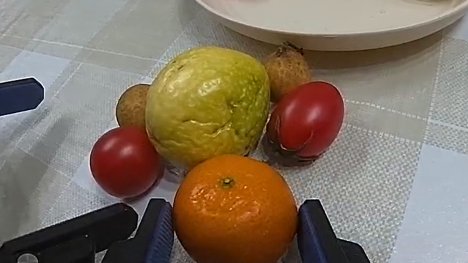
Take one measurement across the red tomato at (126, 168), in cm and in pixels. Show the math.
Real size ≈ 3.0 cm
Edges: (107, 132), (141, 194)
Size in the image = √((141 − 107)² + (194 − 132)²) = 71 px
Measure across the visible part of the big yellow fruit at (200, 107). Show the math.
Real size ≈ 4.8 cm
Edges: (146, 107), (268, 107)
Size in the image = 268 − 146 = 122 px
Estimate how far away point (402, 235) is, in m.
0.125
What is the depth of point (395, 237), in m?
0.125
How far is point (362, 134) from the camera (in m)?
0.156
